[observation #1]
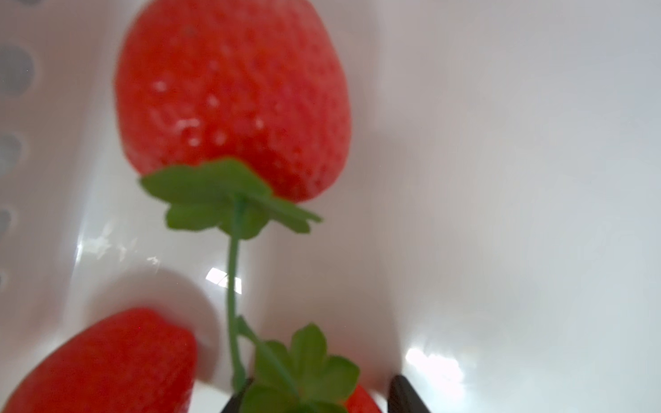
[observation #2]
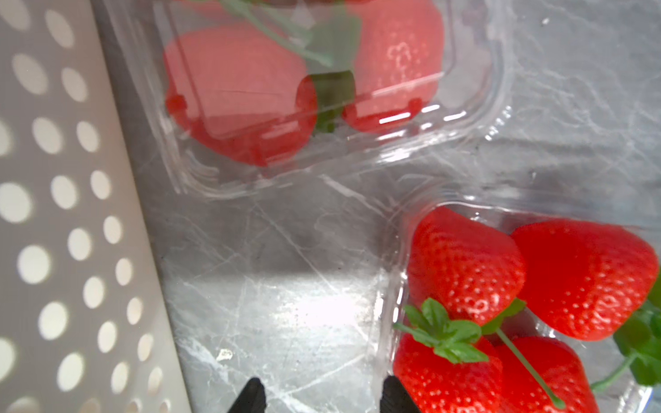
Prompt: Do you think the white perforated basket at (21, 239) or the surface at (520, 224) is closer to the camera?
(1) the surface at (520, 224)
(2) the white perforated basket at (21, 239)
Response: 2

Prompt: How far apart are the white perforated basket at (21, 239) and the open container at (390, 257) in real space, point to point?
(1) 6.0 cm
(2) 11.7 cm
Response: 2

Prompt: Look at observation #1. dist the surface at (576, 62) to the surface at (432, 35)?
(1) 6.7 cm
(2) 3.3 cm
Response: 2

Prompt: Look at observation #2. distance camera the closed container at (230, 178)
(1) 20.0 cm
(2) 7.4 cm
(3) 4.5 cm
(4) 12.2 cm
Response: 4

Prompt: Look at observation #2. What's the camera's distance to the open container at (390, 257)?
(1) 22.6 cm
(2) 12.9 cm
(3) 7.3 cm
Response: 2

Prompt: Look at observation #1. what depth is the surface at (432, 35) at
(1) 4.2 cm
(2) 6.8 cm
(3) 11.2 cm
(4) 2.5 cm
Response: 2

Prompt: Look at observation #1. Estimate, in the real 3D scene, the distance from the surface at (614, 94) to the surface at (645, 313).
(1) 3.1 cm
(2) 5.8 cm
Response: 2

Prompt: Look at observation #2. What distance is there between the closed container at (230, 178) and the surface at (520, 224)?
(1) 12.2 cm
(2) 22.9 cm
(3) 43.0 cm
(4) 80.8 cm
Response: 1

